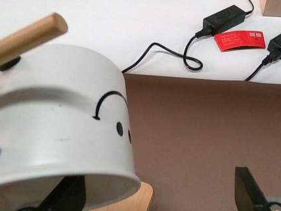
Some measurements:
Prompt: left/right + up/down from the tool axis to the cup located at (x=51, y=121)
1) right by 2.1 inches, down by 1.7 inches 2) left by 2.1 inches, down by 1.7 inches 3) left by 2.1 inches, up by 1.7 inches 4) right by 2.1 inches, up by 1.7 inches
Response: 3

